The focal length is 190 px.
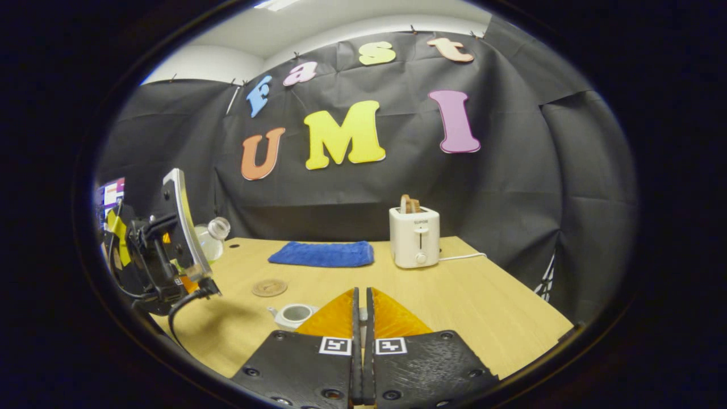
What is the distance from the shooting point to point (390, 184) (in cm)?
66.8

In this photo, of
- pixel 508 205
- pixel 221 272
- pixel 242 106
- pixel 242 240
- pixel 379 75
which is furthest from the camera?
pixel 242 106

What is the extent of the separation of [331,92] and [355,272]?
89.0cm

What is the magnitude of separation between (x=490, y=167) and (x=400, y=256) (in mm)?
496

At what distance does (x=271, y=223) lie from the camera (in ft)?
2.688

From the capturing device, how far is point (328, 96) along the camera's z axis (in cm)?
71.0

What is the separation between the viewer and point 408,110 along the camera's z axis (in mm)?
613

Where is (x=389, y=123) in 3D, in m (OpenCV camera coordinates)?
(0.097, -0.387, 0.643)

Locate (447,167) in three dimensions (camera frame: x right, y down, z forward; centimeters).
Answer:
(30.2, -17.1, 59.6)

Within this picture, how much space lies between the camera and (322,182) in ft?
2.430

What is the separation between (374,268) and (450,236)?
0.379 m

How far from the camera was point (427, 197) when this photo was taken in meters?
0.648

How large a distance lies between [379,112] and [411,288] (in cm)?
71.9

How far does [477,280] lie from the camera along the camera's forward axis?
0.331 m

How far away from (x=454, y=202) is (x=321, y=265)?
531mm

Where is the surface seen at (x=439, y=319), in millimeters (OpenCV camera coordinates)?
(126, 211, 232)

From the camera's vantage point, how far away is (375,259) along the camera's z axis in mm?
545

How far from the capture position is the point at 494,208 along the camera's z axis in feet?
1.830

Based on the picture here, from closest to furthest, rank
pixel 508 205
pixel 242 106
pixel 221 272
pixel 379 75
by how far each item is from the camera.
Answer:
pixel 221 272
pixel 508 205
pixel 379 75
pixel 242 106

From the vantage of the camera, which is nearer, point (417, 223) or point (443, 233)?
point (417, 223)

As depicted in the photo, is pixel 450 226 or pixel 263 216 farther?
pixel 263 216

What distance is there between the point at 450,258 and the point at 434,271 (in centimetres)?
9.2

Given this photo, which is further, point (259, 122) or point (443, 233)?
point (259, 122)
